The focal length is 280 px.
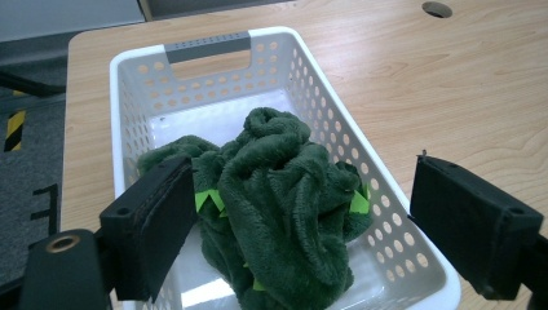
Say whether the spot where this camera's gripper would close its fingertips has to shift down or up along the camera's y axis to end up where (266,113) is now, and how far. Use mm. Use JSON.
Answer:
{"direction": "up", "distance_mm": 41}

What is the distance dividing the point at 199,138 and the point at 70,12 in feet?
4.280

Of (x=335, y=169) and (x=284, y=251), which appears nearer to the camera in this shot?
(x=284, y=251)

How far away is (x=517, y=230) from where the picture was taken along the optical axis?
62mm

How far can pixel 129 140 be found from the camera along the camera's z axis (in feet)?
0.697

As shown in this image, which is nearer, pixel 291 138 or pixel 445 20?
pixel 291 138

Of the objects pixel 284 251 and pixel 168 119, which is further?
pixel 168 119

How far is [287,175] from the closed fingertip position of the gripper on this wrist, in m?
0.047

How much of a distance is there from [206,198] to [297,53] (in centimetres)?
16.7

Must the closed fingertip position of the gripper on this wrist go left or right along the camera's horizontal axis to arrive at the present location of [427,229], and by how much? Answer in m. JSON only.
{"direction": "right", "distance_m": 0.039}

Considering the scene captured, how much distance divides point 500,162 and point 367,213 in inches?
7.89

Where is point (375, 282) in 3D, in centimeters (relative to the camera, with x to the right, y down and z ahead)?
(8.0, 10.0, 21.9)

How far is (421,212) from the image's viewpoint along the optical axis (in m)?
0.091

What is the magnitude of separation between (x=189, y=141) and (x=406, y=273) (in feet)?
0.626

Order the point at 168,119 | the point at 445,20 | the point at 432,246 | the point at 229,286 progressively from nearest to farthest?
the point at 432,246, the point at 229,286, the point at 168,119, the point at 445,20

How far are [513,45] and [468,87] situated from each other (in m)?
0.140

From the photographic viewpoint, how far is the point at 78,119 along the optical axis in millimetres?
294

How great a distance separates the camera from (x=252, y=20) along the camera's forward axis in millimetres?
409

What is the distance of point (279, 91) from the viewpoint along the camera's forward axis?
0.323 metres

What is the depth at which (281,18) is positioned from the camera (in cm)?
41.4

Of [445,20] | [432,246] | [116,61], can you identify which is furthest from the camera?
[445,20]

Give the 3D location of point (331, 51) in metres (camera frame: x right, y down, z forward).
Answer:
(0.078, -0.141, 0.379)

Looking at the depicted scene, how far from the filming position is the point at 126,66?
0.794 feet

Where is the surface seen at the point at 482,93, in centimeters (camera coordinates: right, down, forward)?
(26.2, -7.7, 34.9)

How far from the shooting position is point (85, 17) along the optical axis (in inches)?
46.00

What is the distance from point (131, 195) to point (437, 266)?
0.552 feet

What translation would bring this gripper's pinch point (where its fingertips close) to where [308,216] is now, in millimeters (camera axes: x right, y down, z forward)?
(8, 25, 34)
